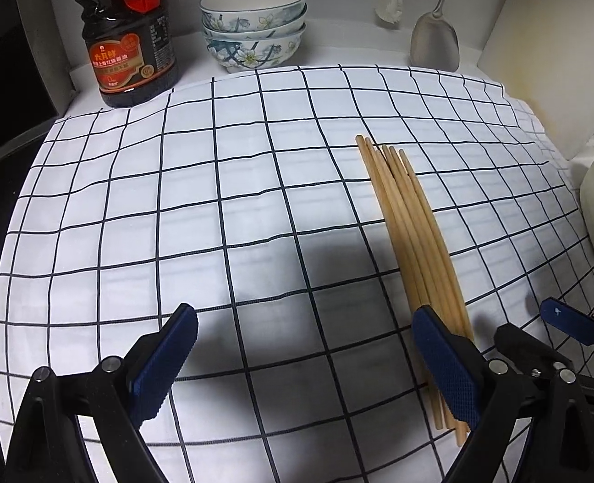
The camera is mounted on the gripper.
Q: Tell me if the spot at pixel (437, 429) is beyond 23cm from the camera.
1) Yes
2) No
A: 2
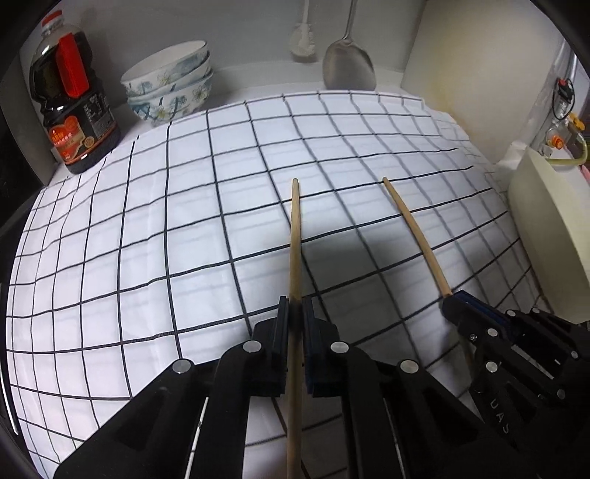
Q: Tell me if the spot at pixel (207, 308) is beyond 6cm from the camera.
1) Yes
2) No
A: 1
